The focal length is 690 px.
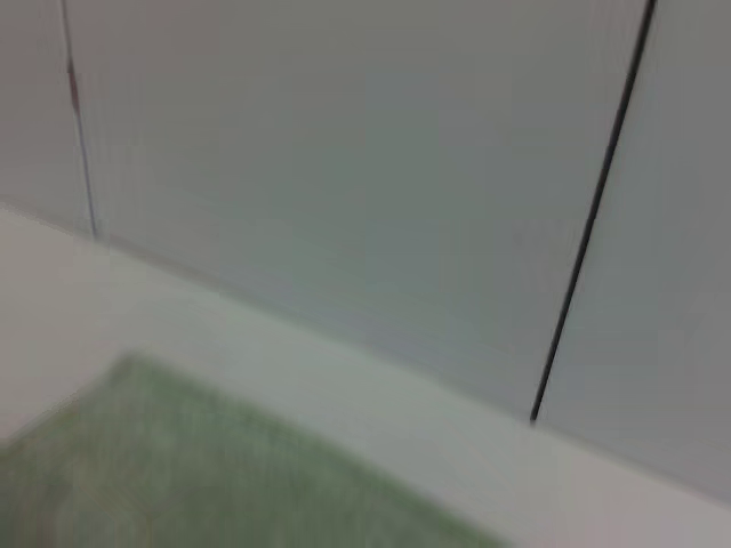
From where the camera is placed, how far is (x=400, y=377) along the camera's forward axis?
468 mm

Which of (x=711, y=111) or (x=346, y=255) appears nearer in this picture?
(x=711, y=111)

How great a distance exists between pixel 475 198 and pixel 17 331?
1.030 feet

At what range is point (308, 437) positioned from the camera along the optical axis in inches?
15.73

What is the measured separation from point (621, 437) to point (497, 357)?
87 mm

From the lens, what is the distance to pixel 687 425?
40.0cm

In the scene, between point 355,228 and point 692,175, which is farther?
point 355,228

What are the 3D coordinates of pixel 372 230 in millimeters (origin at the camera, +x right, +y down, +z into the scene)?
(0, -29, 440)

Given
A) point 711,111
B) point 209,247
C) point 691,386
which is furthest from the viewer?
point 209,247

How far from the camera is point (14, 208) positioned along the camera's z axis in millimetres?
610

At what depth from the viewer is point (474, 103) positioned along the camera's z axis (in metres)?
0.371

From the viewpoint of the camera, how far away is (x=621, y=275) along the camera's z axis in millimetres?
378

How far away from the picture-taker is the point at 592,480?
0.408 metres

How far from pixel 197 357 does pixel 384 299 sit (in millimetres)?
130

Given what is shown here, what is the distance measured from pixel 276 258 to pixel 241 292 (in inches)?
2.02

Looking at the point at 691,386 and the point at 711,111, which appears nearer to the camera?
the point at 711,111

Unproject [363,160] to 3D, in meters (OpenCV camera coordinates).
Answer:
(-0.006, -0.070, 0.420)

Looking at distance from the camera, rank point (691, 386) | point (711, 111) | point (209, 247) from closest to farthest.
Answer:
point (711, 111)
point (691, 386)
point (209, 247)

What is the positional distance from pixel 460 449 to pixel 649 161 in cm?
19.5

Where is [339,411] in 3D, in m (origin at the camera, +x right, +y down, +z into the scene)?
(-0.021, 0.085, 0.431)

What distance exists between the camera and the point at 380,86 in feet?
1.287

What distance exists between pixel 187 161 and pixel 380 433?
233mm

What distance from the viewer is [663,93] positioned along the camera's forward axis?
32.9cm
